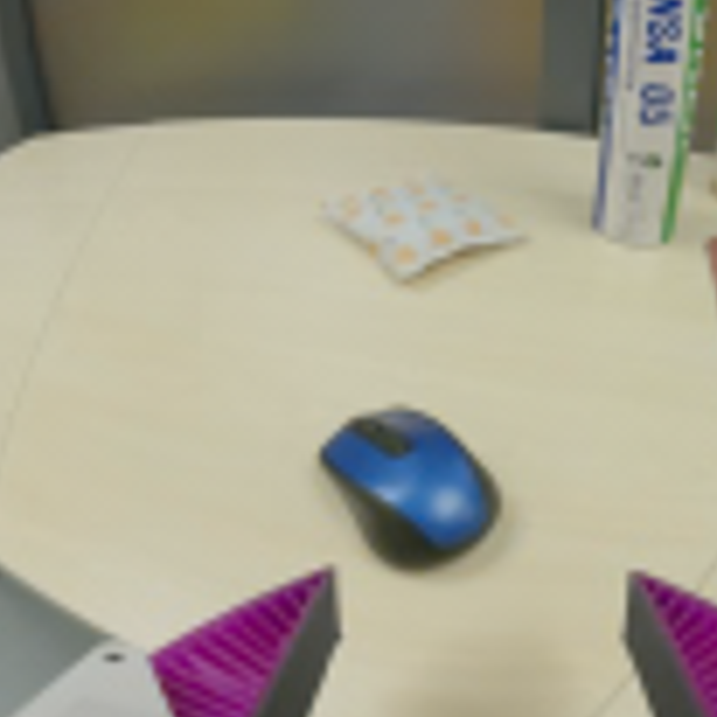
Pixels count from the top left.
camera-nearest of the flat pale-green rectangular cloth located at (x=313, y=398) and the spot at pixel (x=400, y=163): No flat pale-green rectangular cloth visible.
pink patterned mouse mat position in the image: Can't see any pink patterned mouse mat.
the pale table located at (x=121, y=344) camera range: 16.0 inches.
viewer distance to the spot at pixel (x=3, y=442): 13.8 inches.
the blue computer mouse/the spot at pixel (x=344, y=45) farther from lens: The spot at pixel (x=344, y=45).
